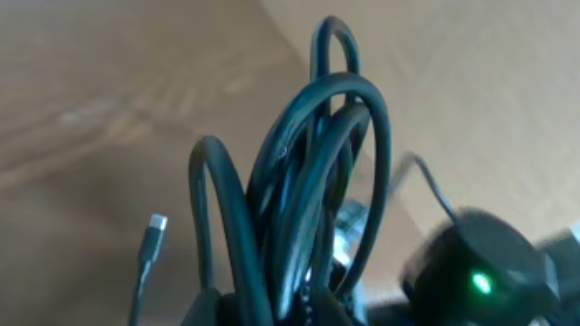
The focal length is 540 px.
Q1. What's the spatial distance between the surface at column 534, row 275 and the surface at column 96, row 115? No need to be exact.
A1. Approximately 16 in.

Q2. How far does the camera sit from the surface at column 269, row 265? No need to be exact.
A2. The camera is 4 in from the surface at column 269, row 265.

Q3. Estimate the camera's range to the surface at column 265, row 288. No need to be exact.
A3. That's 3 in.

